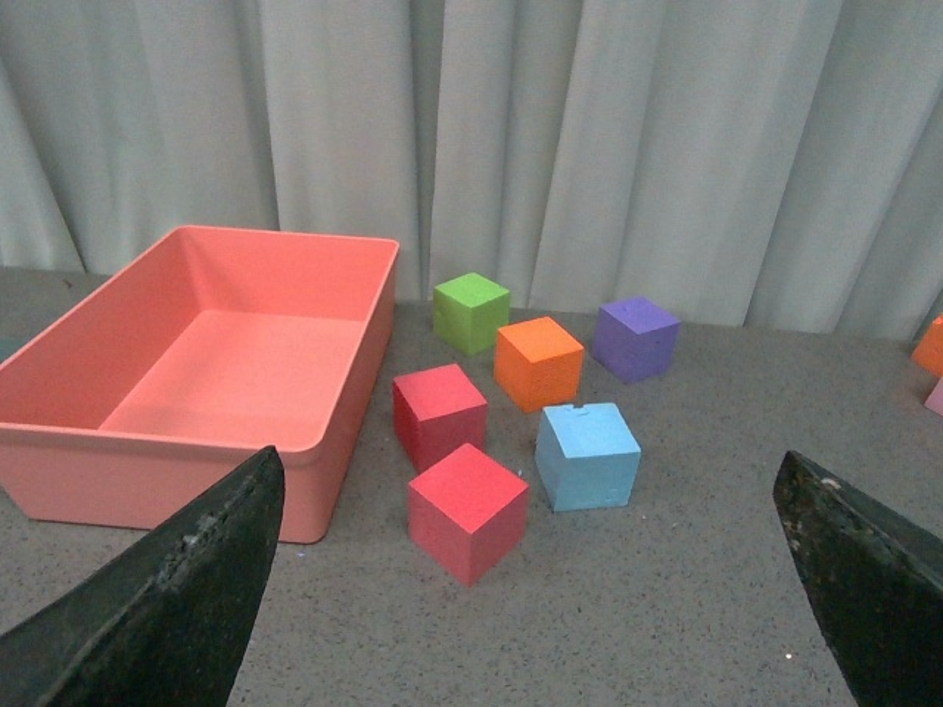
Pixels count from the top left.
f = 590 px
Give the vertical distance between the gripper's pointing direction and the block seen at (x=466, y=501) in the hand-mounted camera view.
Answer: Approximately 207 millimeters down.
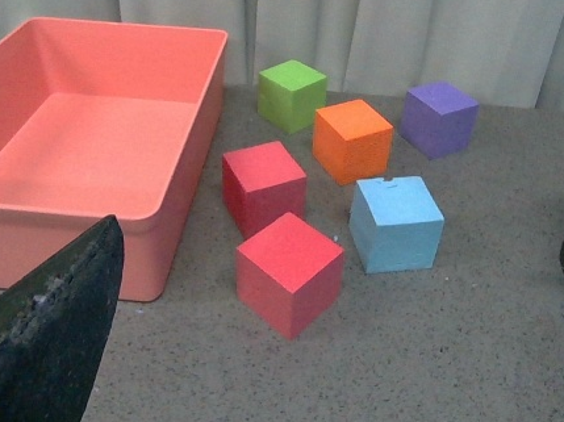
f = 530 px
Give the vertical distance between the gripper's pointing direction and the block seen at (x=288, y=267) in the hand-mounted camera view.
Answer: Approximately 207 millimeters down.
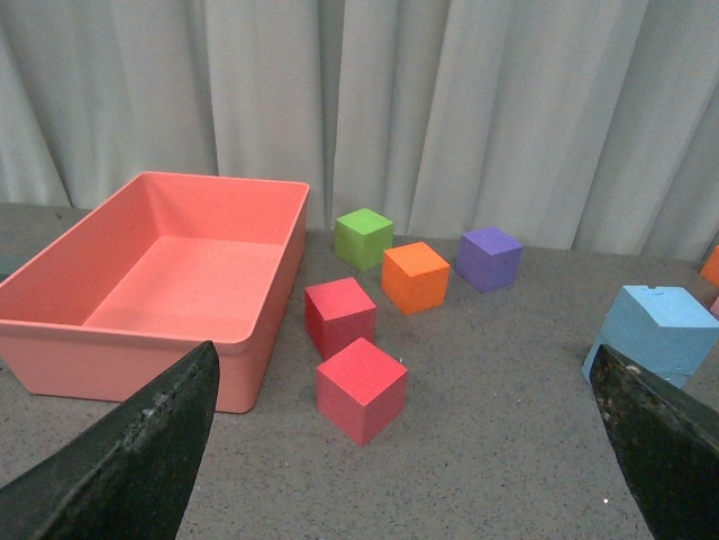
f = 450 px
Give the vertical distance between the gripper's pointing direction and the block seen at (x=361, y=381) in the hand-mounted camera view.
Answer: Approximately 208 millimeters down.
